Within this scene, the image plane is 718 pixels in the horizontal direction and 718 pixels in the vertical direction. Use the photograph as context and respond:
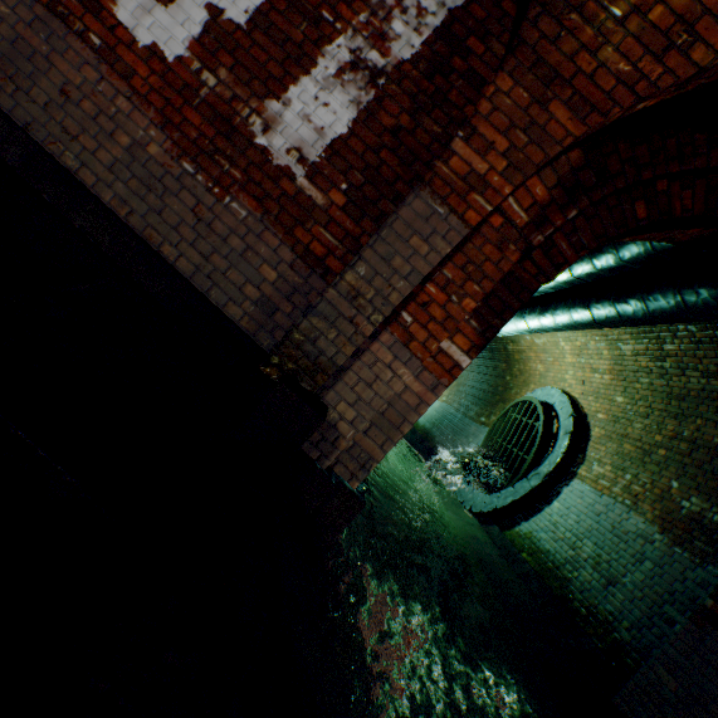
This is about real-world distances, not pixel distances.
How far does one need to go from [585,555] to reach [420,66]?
21.5 ft

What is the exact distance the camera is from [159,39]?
9.15 ft

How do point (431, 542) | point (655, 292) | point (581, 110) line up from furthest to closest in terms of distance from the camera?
point (431, 542)
point (655, 292)
point (581, 110)

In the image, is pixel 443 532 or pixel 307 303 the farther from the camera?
pixel 443 532

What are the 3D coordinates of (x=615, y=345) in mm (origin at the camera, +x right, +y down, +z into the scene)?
(4561, -262, 7268)

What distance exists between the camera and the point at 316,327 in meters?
2.70

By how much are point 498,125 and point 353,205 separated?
107cm

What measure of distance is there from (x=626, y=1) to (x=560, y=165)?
88 centimetres

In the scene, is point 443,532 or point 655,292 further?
point 443,532

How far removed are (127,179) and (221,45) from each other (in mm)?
1166

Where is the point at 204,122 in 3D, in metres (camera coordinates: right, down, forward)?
(-1.11, -1.70, 2.82)

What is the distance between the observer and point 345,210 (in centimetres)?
287

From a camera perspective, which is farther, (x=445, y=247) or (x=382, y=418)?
(x=382, y=418)

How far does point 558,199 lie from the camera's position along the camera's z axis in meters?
2.78

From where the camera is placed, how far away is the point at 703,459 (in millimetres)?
5431

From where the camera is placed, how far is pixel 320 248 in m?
2.87

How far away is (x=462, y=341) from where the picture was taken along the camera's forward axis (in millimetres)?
2978

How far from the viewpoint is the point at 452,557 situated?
19.4 ft

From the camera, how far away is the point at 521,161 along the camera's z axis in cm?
264

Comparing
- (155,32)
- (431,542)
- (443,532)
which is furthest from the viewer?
(443,532)

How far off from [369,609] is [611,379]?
267 inches

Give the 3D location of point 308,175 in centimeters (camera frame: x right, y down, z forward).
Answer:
(-36, -132, 285)

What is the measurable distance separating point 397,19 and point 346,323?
2.23 m
